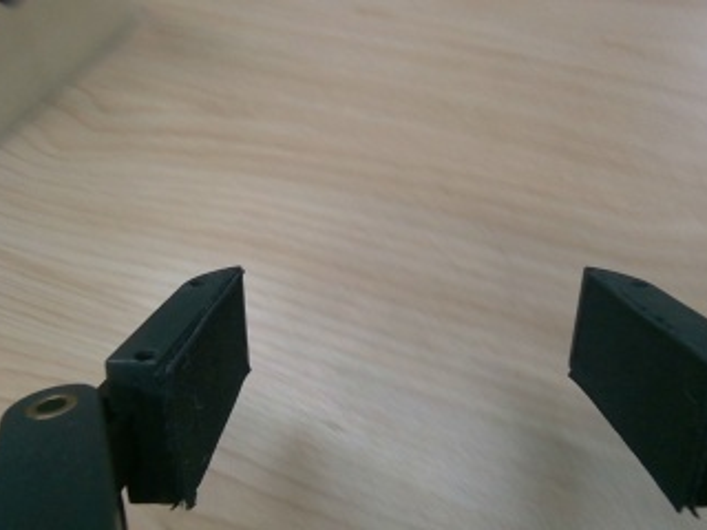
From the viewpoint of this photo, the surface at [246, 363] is ten centimetres away.
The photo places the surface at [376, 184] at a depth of seventeen centimetres.
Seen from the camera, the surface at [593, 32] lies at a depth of twenty-one centimetres.
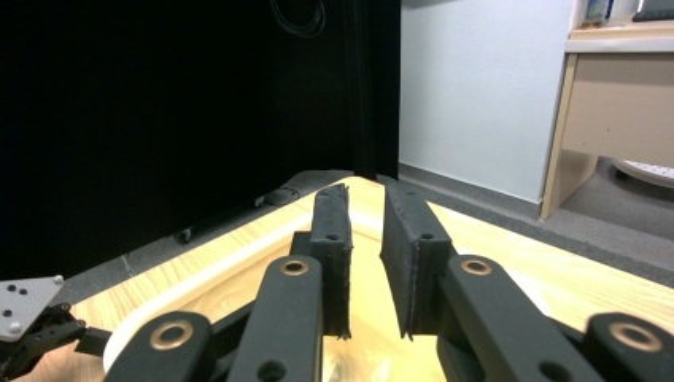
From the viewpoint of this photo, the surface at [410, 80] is one hundred seventy-seven centimetres away.
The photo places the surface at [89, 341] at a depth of thirty-one centimetres.
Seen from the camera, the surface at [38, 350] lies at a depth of twenty-seven centimetres.
